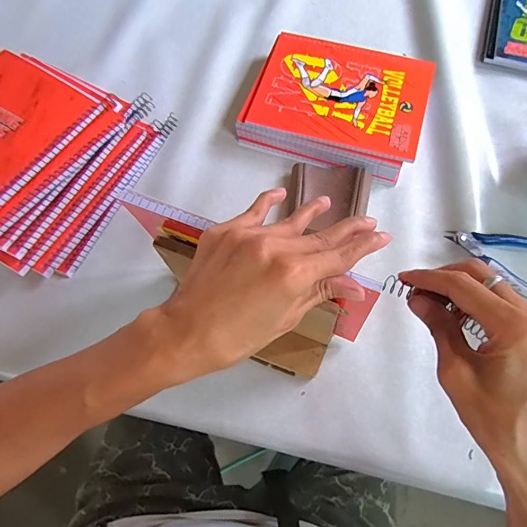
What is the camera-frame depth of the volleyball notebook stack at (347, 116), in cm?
49.5
